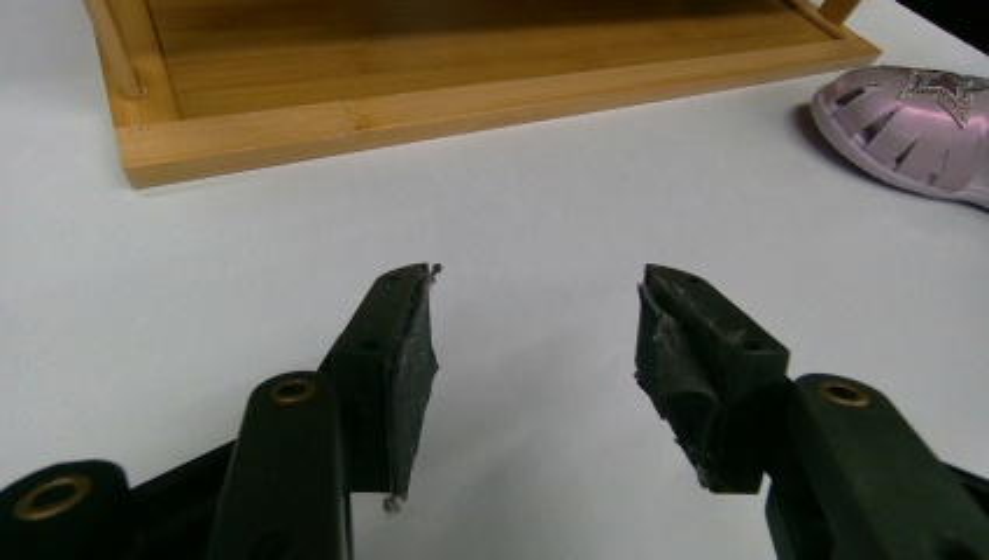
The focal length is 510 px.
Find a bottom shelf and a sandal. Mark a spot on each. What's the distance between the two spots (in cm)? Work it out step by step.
Bottom shelf: pixel (467, 71), depth ≈ 24.2 cm
Sandal: pixel (910, 129), depth ≈ 25.3 cm
Offset across the image ≈ 22.4 cm
Depth offset = 25.3 - 24.2 = 1.1 cm
Straight-line distance = √(offset across the image² + depth offset²) = √(22.4² + 1.1²) = 22.4 cm
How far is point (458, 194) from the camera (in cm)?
20.0
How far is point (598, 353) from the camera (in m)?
0.17
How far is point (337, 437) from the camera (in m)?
0.06
